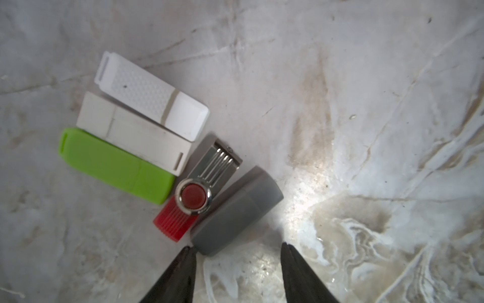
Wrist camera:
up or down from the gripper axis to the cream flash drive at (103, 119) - up
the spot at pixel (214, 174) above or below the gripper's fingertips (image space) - above
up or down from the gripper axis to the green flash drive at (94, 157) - up
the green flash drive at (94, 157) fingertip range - 8.5 centimetres
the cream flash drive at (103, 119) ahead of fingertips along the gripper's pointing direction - 1.2 centimetres
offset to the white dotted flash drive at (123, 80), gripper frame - left 5.0 centimetres, up 8.2 centimetres, forward 1.7 centimetres
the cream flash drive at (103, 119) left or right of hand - left
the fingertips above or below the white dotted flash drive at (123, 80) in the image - below
